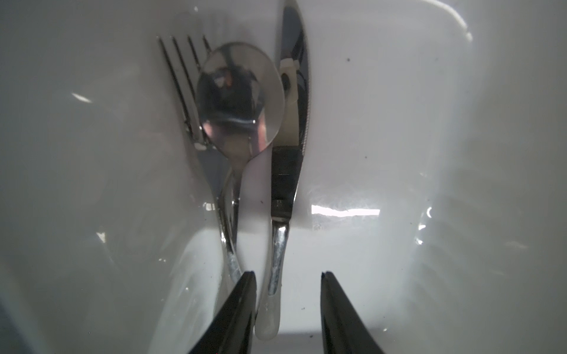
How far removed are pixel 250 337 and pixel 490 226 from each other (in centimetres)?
11.6

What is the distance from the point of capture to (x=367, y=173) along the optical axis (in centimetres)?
10.5

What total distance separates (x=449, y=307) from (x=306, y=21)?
15.5cm

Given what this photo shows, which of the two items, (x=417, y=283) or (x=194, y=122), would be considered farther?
(x=417, y=283)

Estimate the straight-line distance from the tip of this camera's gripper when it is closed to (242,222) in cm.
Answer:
3.8

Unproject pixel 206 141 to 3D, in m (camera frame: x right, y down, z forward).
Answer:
(-0.038, -0.013, 0.093)

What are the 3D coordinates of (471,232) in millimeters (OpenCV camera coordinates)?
(90, 28, 96)

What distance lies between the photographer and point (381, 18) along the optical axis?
0.261 feet

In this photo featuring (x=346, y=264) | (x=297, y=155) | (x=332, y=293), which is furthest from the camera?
(x=346, y=264)

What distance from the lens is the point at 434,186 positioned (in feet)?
0.354

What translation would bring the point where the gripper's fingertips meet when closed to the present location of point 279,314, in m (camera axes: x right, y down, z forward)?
(-0.005, 0.044, 0.046)

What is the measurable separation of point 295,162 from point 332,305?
0.190ft

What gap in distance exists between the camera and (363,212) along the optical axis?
0.372ft

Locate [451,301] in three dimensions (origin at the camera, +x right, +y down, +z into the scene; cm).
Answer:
(9.1, 6.8, 10.9)

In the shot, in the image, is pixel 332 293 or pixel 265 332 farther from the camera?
pixel 265 332

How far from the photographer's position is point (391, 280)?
135 millimetres

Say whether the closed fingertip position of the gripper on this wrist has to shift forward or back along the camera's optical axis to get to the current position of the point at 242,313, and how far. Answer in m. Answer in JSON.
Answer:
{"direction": "back", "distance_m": 0.023}

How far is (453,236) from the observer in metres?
0.105

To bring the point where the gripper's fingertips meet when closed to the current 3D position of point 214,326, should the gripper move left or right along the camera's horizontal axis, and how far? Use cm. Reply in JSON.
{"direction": "left", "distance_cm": 2.2}

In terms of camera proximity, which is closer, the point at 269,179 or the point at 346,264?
the point at 269,179

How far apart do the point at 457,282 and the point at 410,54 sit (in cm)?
11.1

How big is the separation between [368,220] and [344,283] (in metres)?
0.048

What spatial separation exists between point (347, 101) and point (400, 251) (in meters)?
0.096

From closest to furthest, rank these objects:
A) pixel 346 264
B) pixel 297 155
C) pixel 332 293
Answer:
pixel 332 293 → pixel 297 155 → pixel 346 264

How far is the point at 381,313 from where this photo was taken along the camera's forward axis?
0.147 meters

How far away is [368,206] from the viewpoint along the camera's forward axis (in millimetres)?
112

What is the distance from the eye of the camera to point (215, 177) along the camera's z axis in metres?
0.099
